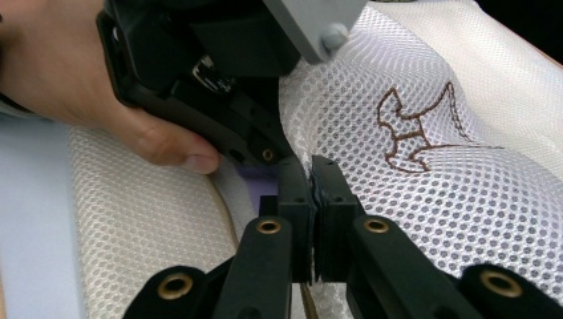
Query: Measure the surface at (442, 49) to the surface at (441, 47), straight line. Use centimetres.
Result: about 0.5 centimetres
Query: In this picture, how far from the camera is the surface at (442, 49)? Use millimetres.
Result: about 297 millimetres
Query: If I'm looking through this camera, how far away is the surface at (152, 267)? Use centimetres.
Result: about 14.6 centimetres
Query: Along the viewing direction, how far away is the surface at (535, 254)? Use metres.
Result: about 0.126 metres
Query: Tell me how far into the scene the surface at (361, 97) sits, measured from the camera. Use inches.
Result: about 6.1 inches
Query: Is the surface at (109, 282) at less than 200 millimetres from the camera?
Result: yes
